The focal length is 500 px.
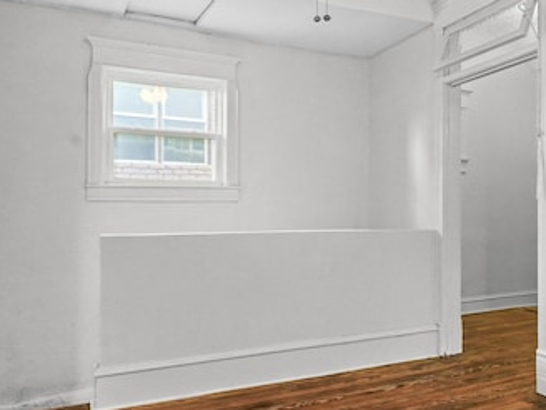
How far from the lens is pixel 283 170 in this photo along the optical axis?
4.16m

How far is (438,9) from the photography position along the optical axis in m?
3.55

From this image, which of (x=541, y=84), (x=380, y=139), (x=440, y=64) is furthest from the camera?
(x=380, y=139)

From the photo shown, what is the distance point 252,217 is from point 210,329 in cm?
125

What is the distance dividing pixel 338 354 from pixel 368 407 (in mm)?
663

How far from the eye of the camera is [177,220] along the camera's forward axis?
387 centimetres

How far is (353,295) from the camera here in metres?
3.37

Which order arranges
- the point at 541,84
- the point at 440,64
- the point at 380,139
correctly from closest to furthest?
1. the point at 541,84
2. the point at 440,64
3. the point at 380,139

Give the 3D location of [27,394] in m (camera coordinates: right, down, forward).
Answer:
(-1.65, 1.29, 3.54)

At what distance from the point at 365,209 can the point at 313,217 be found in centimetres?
50

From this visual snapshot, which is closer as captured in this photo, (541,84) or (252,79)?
(541,84)

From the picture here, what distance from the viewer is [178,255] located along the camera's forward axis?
2.94m

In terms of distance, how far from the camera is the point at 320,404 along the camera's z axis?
107 inches

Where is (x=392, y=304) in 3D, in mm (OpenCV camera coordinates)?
(857, 708, 3472)

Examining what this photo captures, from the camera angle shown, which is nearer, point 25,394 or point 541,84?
point 541,84

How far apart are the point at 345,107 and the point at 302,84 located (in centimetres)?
44

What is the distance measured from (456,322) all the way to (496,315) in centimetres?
156

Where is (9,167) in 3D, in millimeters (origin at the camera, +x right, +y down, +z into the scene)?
(-1743, -248, 3497)

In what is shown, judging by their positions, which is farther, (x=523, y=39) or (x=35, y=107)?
(x=35, y=107)

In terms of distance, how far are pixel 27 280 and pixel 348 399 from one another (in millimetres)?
2288

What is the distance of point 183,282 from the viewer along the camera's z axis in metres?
2.95

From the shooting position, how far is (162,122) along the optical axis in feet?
12.9

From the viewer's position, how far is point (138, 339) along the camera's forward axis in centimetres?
286
